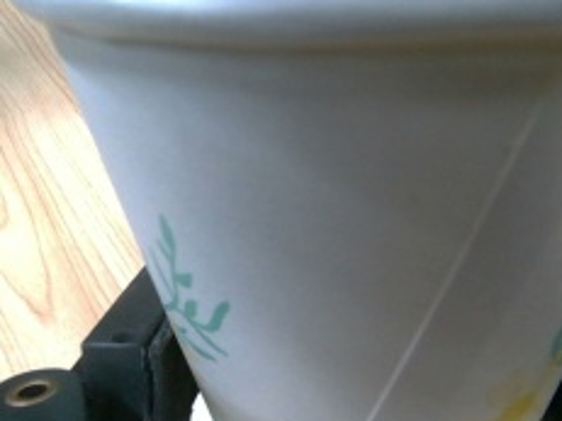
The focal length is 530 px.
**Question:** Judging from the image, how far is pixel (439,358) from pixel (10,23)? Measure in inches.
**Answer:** 13.0 inches

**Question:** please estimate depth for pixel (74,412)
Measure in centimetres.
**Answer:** I'd estimate 6.1 centimetres.

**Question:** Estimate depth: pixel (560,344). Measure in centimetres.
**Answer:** Estimated at 5.7 centimetres.

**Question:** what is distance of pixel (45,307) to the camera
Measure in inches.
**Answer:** Somewhere near 6.3 inches.

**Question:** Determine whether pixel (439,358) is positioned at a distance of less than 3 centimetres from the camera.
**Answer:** no

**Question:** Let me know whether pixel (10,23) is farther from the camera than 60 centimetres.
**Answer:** no

